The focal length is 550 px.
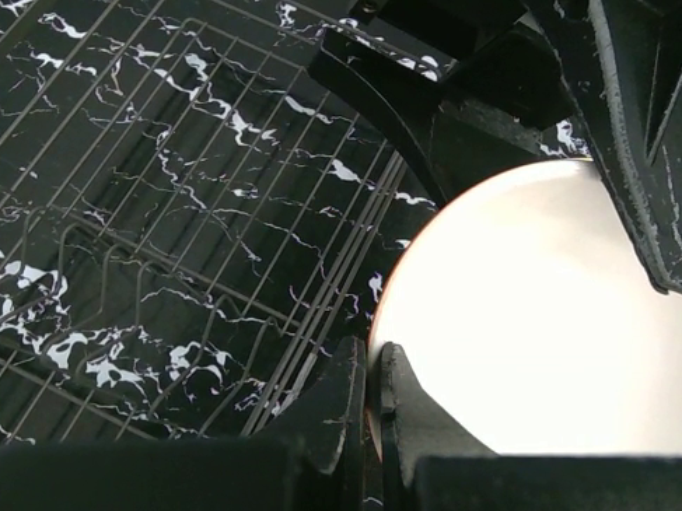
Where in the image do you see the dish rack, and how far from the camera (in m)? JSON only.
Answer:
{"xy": [144, 221], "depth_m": 0.434}

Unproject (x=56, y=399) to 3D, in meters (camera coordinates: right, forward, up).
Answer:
(-0.196, 0.387, -0.100)

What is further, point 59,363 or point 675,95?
point 59,363

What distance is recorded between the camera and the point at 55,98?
472 mm

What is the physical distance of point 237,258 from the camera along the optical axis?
42.4 centimetres

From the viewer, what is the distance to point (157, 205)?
0.439 meters

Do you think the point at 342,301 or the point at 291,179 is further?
the point at 291,179

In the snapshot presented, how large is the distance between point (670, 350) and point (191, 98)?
0.418 m

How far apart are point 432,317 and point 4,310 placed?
37.2cm

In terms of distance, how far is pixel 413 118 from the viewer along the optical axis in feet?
0.664

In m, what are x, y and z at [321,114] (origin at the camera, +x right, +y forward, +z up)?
(-0.016, 0.469, 0.119)

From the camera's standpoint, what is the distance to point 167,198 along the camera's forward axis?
44.1 cm

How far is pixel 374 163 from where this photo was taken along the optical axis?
0.452 metres

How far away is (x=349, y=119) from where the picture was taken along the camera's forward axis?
467 millimetres

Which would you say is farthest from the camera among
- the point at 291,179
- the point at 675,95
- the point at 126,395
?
the point at 291,179

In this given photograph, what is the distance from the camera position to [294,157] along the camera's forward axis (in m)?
0.454

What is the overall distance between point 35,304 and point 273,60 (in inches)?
10.74

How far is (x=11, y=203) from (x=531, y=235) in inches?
16.49
